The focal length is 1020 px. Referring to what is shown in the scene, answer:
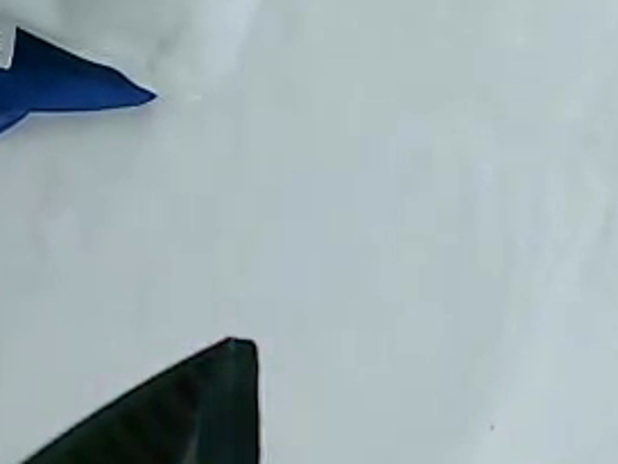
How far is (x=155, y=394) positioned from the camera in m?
0.12

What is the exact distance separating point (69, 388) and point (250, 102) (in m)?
0.09

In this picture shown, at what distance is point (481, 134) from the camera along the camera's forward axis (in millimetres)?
289

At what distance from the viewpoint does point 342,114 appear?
283 millimetres

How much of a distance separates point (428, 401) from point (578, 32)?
114 millimetres

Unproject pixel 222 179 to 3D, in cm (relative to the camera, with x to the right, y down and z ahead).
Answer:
(-2.3, -1.4, 27.8)

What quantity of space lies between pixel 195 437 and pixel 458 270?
0.604 ft

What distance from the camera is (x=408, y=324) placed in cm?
28.4

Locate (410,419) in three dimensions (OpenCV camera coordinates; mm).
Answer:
(28, 52, 284)

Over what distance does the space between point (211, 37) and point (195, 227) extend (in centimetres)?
5.2

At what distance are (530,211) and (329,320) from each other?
0.07 metres

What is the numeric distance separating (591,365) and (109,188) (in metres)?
0.14

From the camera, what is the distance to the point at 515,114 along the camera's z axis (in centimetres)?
29.1

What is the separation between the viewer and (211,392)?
0.12 meters

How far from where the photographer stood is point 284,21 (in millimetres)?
282

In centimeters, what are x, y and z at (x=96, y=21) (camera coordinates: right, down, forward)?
(-5.3, -5.2, 25.5)

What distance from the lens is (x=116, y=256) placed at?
273 mm

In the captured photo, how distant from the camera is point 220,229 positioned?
0.28 m
